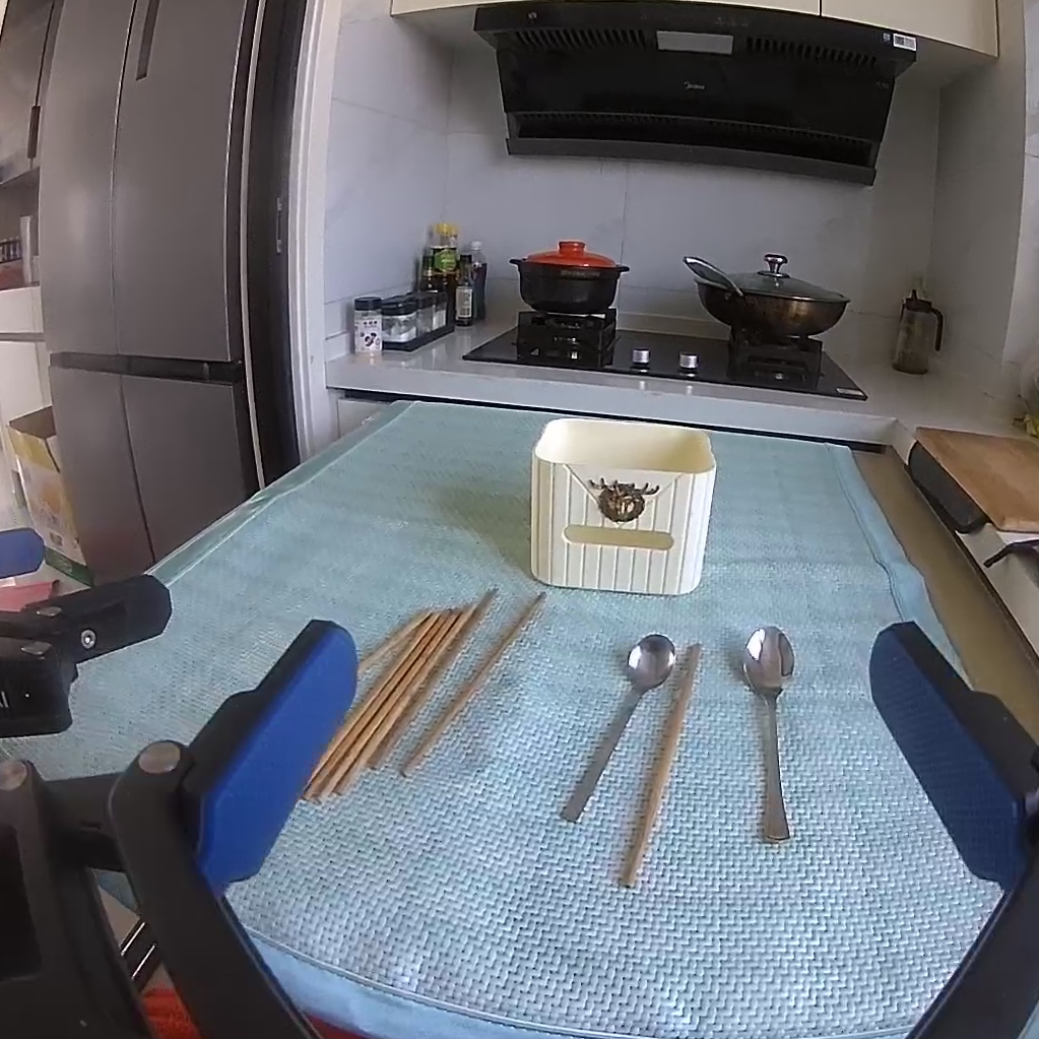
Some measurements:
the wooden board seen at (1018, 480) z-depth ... 0.669 m
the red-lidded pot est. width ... 0.206 m
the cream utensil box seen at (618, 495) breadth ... 0.157 m
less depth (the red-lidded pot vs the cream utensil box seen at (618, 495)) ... The cream utensil box
